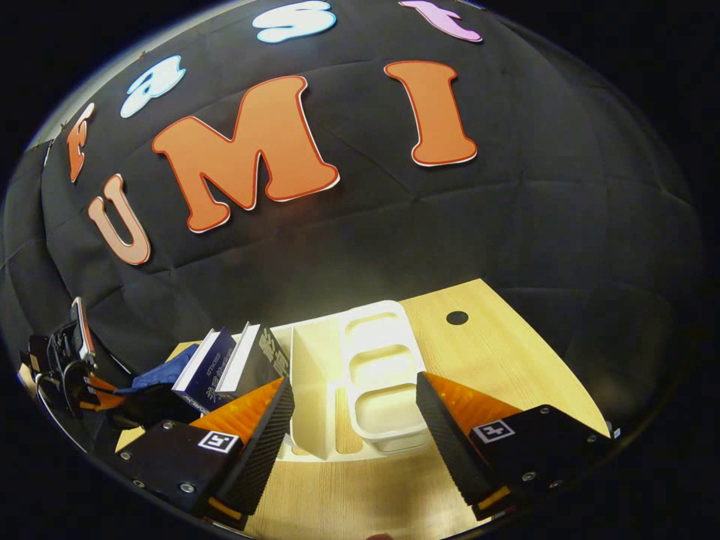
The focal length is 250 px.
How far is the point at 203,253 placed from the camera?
1.646ft

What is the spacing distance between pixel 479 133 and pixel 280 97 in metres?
0.429

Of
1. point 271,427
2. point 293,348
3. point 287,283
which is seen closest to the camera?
point 271,427

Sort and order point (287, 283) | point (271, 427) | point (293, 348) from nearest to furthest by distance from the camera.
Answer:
point (271, 427)
point (293, 348)
point (287, 283)

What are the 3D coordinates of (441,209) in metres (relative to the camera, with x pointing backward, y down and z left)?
(-0.514, -0.156, -0.187)

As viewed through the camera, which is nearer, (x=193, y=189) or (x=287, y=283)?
(x=193, y=189)

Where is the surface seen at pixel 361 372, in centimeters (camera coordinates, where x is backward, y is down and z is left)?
(-30.6, 16.0, -0.4)

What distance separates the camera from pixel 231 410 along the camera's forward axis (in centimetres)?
9.0

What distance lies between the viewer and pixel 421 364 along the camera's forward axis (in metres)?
0.284

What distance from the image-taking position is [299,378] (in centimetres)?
33.5

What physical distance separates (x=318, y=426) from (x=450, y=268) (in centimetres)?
52.2

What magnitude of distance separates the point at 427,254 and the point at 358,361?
36.4cm

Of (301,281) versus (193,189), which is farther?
(301,281)

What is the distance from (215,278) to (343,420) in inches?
19.43

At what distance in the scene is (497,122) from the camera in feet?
1.285

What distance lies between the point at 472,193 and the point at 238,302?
68.4cm

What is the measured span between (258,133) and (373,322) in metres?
0.450

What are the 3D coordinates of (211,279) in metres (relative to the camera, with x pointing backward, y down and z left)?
(-0.550, 0.026, 0.389)

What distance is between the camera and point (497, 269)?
632mm

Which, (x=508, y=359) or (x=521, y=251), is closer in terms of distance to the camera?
(x=508, y=359)

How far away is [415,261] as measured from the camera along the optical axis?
589 mm

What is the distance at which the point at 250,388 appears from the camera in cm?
23.5

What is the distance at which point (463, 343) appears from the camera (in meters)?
0.475
